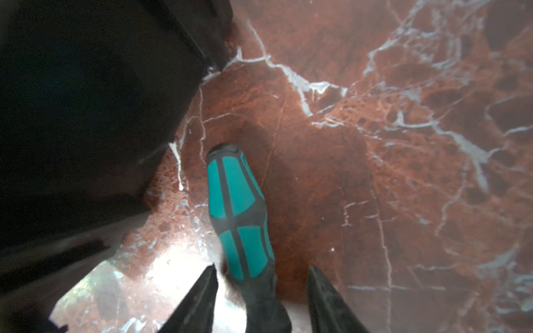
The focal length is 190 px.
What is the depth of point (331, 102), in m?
0.098
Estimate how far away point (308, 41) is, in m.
0.100
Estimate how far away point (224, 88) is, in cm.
10.6
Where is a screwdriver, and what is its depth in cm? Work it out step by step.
Pixel: (237, 206)
Opposite edges: (222, 244), (268, 235)
Apparent size = √((268 - 222)² + (244 - 235)²) = 47 px
True size ≈ 2.0 cm
Depth = focal length × true size / apparent size = 190 × 2.0 / 47 = 8.1 cm
